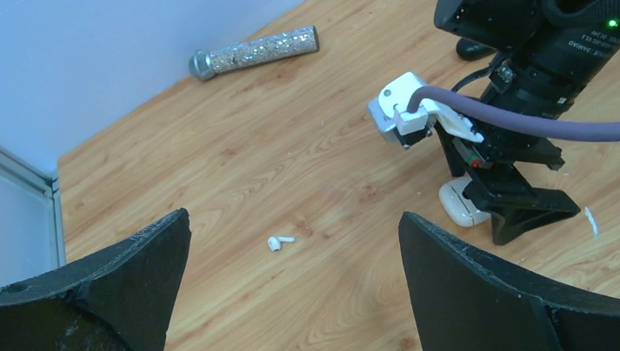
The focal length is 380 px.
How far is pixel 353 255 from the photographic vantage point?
413mm

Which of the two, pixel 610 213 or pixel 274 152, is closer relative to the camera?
pixel 610 213

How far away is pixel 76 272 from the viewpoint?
0.271 ft

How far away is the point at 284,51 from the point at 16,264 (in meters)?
0.516

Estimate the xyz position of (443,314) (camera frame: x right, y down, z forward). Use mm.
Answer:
(37, 39, 106)

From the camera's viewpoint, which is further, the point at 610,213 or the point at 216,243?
the point at 216,243

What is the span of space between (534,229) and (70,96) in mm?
704

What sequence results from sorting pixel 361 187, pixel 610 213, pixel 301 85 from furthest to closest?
1. pixel 301 85
2. pixel 361 187
3. pixel 610 213

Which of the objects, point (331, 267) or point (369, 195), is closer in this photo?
point (331, 267)

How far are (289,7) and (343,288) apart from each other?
54.9 centimetres

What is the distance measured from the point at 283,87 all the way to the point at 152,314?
0.525m

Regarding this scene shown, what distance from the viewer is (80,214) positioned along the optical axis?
58.2cm

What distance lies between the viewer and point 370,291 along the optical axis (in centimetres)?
38.7

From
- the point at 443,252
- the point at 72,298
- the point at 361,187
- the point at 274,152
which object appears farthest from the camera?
the point at 274,152

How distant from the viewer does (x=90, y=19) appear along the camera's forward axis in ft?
1.858

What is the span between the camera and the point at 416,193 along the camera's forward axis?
0.431 metres

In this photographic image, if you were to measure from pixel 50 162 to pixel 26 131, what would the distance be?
0.077 m

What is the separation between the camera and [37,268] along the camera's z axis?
556 millimetres

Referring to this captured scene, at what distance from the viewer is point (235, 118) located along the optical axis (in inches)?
23.39

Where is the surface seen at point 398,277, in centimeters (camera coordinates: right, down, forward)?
(9.0, 10.4, 38.6)

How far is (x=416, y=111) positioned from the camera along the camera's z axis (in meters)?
0.273

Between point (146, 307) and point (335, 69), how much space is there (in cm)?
52.9

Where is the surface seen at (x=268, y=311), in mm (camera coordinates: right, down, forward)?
(-46, 148, 407)
